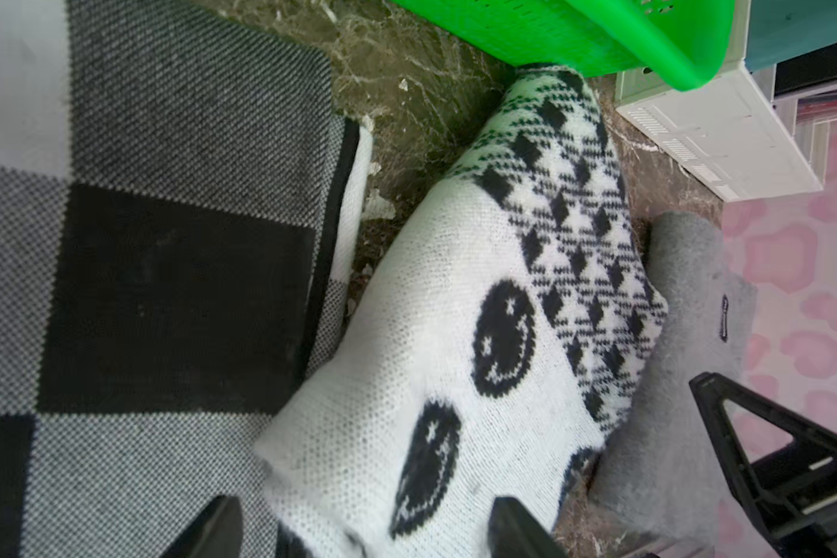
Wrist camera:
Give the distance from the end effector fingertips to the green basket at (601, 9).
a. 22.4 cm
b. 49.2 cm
a
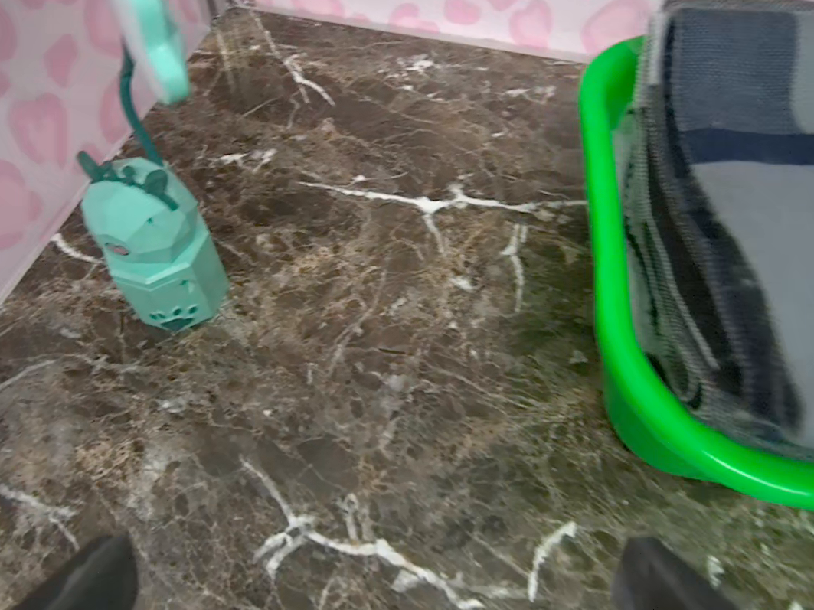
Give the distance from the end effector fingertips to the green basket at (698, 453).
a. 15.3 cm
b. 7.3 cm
a
